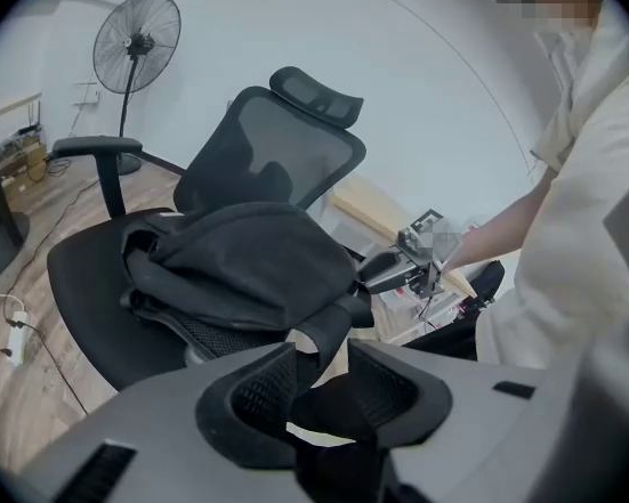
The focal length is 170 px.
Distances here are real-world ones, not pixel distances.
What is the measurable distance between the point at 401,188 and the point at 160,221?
163.1 cm

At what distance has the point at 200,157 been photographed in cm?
48.8

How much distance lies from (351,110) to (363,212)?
0.356 metres

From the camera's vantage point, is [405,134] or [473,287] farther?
[473,287]

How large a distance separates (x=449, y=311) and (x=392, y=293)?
585 mm

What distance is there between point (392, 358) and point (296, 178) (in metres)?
0.540

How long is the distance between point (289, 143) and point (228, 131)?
222mm

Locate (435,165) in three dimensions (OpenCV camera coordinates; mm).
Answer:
(1053, -754, 1229)

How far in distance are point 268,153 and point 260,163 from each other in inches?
1.72

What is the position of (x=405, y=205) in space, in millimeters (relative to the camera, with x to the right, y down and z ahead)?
(863, -435, 1489)

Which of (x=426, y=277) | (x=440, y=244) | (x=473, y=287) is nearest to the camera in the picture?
(x=440, y=244)

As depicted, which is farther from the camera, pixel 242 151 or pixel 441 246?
pixel 242 151

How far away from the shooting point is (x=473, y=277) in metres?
1.964

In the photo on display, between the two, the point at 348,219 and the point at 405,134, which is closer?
the point at 348,219

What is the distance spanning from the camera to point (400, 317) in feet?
5.120

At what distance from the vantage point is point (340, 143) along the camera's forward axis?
20.41 inches

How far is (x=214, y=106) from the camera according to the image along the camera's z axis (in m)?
0.994

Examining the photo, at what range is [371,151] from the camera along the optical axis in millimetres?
1218

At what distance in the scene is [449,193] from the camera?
1363 mm

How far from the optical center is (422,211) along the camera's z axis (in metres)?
1.509

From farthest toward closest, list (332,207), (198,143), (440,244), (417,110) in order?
1. (198,143)
2. (417,110)
3. (332,207)
4. (440,244)

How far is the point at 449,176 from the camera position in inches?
49.84

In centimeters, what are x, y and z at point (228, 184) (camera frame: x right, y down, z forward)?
(-27.7, -21.9, 50.6)
